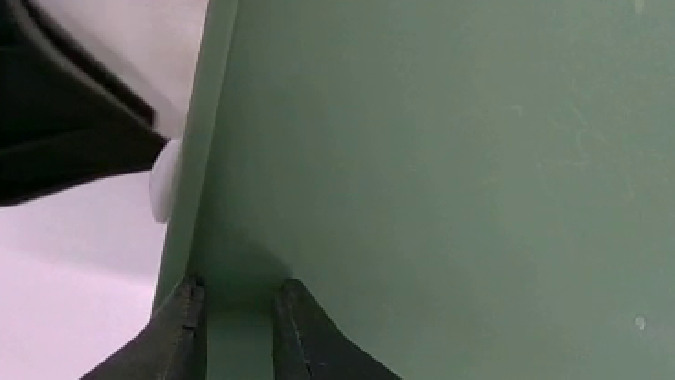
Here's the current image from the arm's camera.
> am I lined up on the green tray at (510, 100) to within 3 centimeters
No
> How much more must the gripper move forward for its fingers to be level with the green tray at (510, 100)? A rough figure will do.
2 centimeters
